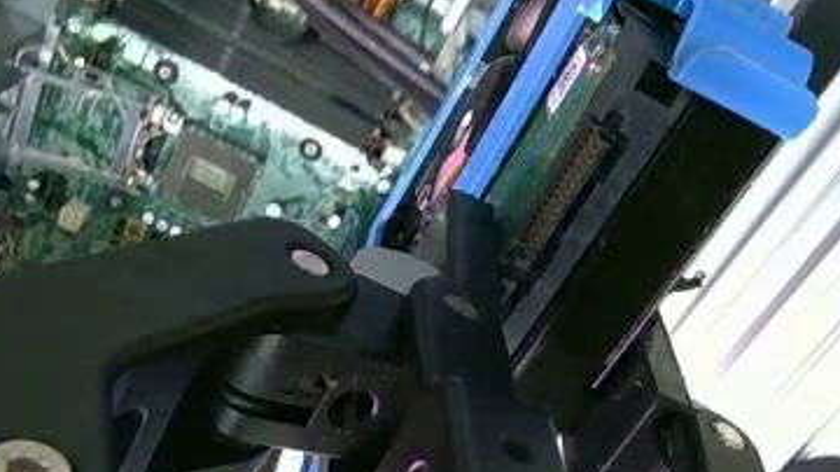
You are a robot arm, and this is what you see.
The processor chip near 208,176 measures 41 millimetres across.
